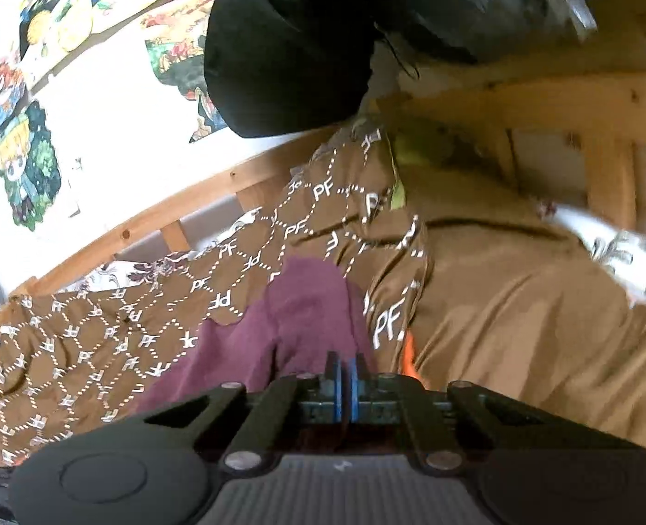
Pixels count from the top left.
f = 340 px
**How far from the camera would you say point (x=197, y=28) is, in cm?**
60.6

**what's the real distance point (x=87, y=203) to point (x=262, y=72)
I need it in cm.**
62.8

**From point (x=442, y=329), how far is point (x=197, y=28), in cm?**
79.3

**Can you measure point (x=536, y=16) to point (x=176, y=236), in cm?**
72.5

